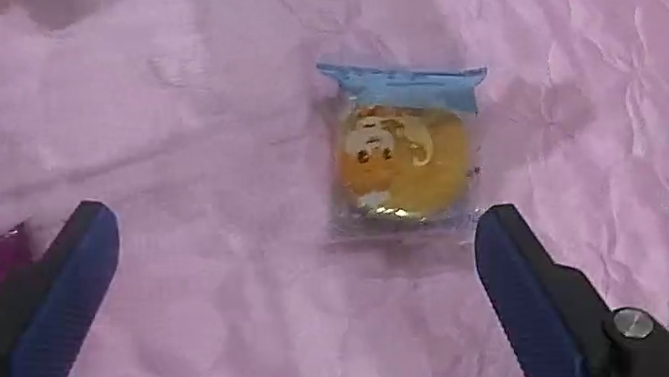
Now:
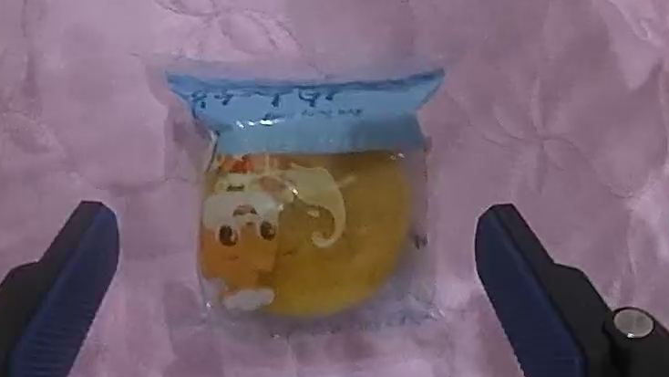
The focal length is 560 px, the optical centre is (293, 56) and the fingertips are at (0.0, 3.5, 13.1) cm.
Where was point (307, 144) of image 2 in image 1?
[413, 101]
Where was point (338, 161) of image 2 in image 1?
[429, 115]
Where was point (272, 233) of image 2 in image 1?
[390, 155]
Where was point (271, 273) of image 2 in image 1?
[388, 180]
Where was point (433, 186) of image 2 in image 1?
[481, 143]
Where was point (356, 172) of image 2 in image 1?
[438, 124]
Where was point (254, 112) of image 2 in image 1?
[380, 82]
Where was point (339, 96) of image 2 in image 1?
[428, 77]
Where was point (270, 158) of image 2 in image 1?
[390, 108]
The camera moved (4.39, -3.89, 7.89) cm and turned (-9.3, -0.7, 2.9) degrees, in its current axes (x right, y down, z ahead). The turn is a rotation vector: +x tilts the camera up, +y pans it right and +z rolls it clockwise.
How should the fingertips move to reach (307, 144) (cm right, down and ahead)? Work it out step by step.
Match in image 1: (413, 101)
Lens distortion: small
With the camera's turn undone = (413, 101) rotated by (9.3, 0.7, -2.9) degrees = (420, 4)
Shift in y = 4 - 144 = -140 px
Pixels from centre = 4 - 56 = -52 px
Depth = (focal length × move down - pixels from centre × move ahead) / shift = (560 × (-3.89) - (-52) × 7.89) / (-140) = (-2178.4 - (-410.28)) / (-140) = -1768.12 / (-140) = 12.6 cm
Right of the camera = (x - centre x) × depth / focal length = (307 - 293) × 12.6 / 560 = 0.3 cm
Down from the camera = (y - centre y) × depth / focal length = (144 - 56) × 12.6 / 560 = 2.0 cm
From the fingertips = (right, down, depth) - fingertips = (0.3, 2.0, 12.6) - (0.0, 3.5, 13.1) = (0.3, -1.5, -0.5) cm
Between the fingers? maybe
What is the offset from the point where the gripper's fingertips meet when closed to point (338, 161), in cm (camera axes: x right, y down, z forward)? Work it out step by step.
Match in image 1: (429, 115)
Lens distortion: small
With the camera's turn undone = (429, 115) rotated by (9.3, 0.7, -2.9) degrees = (436, 17)
Shift in y = 17 - 161 = -144 px
Pixels from centre = 17 - 56 = -39 px
Depth = (focal length × move down - pixels from centre × move ahead) / shift = (560 × (-3.89) - (-39) × 7.89) / (-144) = (-2178.4 - (-307.71)) / (-144) = -1870.69 / (-144) = 13.0 cm
Right of the camera = (x - centre x) × depth / focal length = (338 - 293) × 13.0 / 560 = 1.0 cm
Down from the camera = (y - centre y) × depth / focal length = (161 - 56) × 13.0 / 560 = 2.4 cm
From the fingertips = (right, down, depth) - fingertips = (1.0, 2.4, 13.0) - (0.0, 3.5, 13.1) = (1.0, -1.1, -0.1) cm
Between the fingers? maybe
